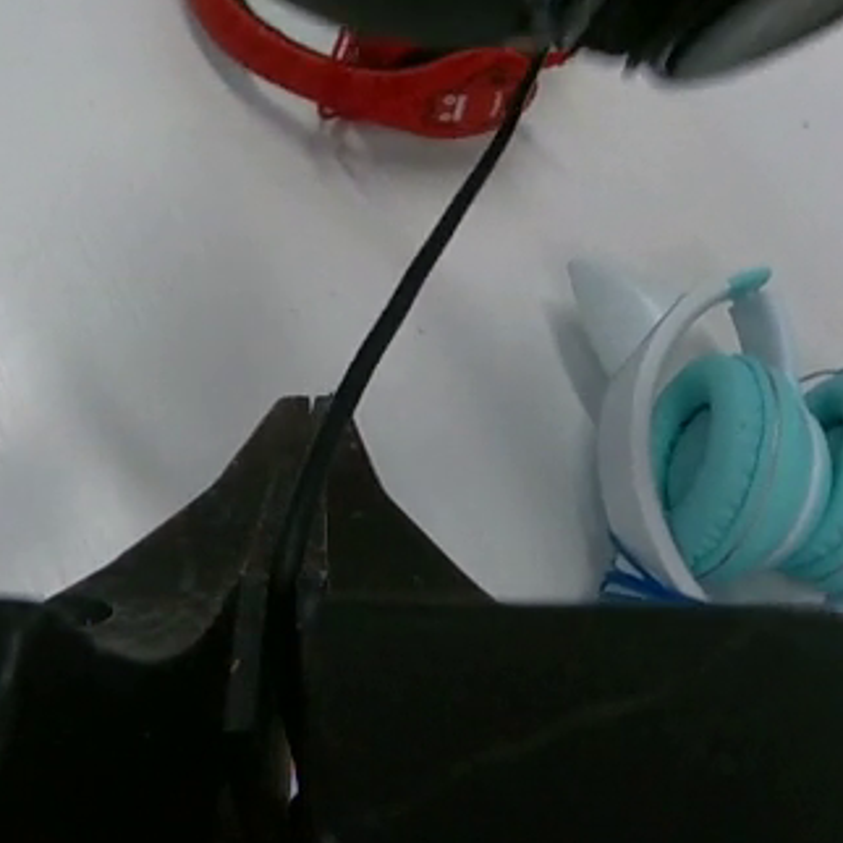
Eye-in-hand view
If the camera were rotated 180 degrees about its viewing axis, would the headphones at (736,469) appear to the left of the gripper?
yes
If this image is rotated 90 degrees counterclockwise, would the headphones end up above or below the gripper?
above
